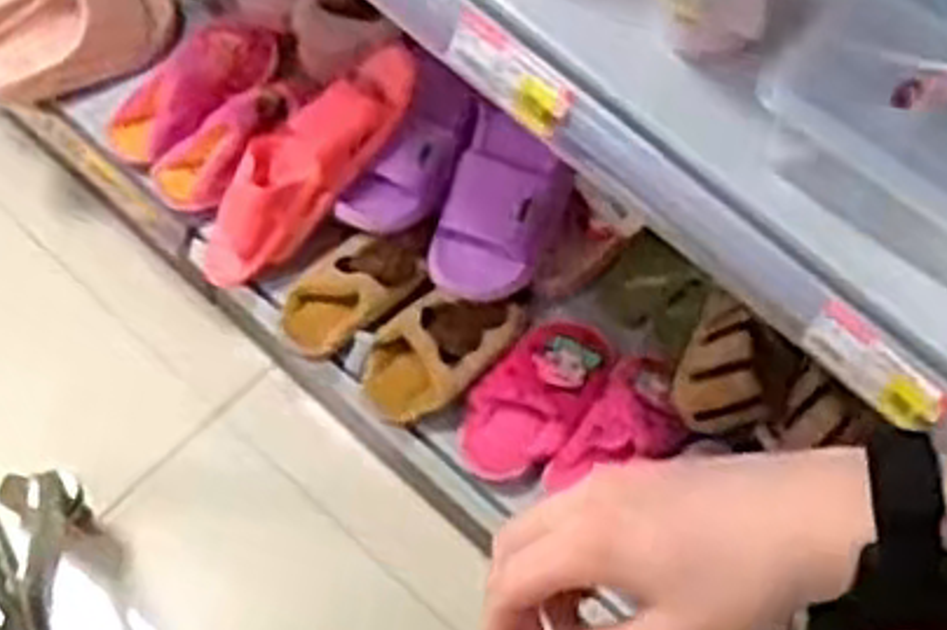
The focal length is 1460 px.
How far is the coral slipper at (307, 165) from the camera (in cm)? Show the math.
Edge pixels: (405, 42), (208, 281)
Actual size parallel to the image plane ≈ 29.7 cm
Size in the image = √((405 - 208)² + (281 - 42)²) = 310 px
Depth = focal length · actual size / size in the image = 1460 · 29.7 / 310 = 139.9 cm
